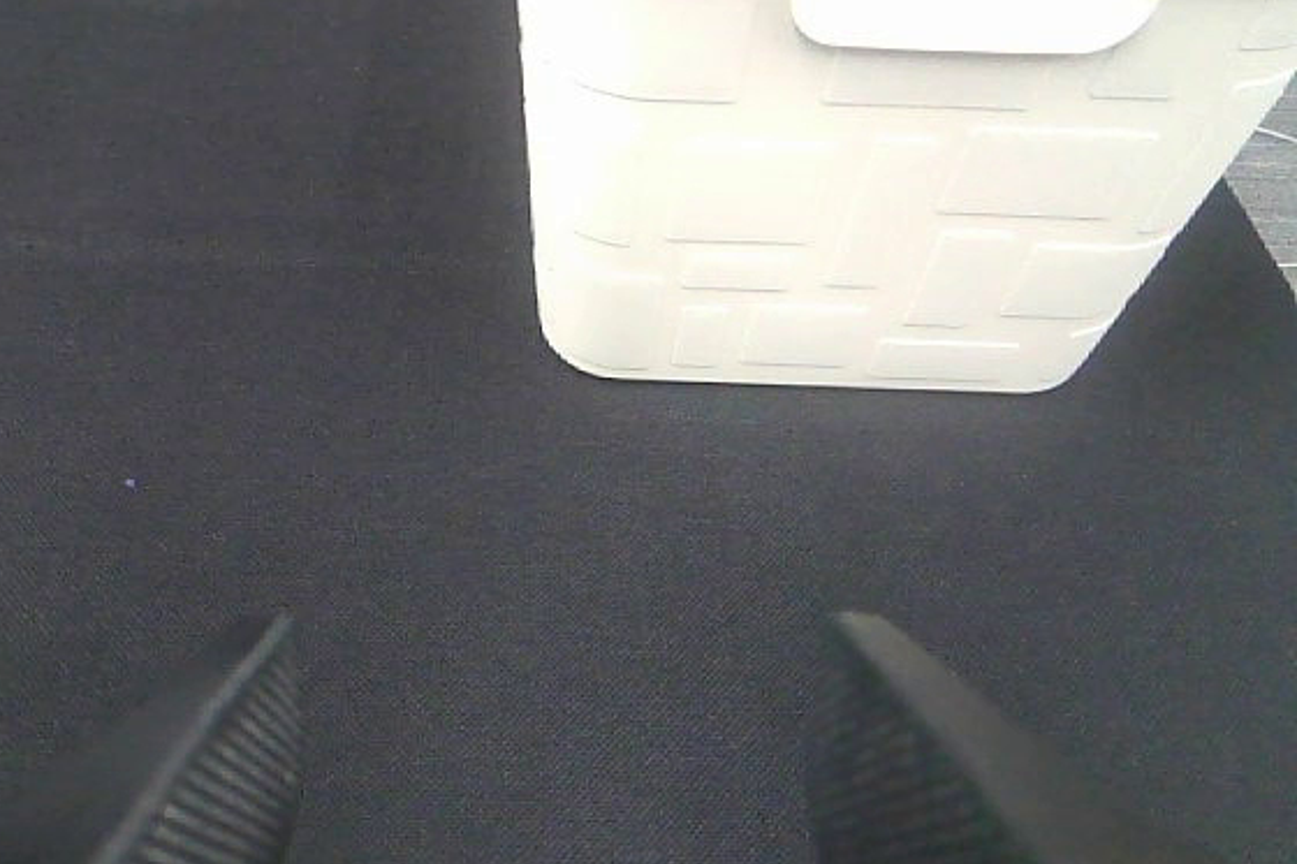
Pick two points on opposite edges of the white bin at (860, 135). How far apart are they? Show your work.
True size ≈ 21.0 cm
Opposite edges: (526, 137), (1249, 137)
Size in the image = 1249 − 526 = 723 px
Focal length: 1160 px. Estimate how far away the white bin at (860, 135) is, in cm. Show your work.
Distance = focal length × true size ÷ size in the image = 1160 × 21.0 ÷ 723 = 33.7 cm
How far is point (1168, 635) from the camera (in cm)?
38.6
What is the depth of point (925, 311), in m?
0.402
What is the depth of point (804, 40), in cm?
31.2
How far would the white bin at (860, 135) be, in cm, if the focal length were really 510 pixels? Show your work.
Distance = focal length × true size ÷ size in the image = 510 × 21.0 ÷ 723 = 14.8 cm
